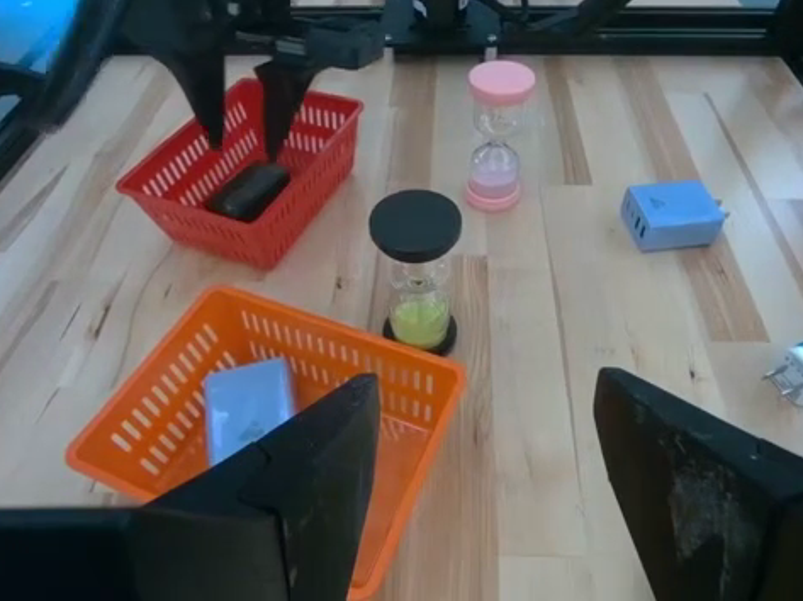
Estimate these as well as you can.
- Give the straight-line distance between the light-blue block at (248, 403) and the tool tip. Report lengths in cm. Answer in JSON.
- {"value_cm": 21.4}
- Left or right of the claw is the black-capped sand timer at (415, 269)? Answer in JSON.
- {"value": "left"}
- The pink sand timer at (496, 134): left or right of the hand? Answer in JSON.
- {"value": "right"}
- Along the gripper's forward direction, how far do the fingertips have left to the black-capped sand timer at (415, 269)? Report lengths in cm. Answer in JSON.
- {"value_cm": 18.2}
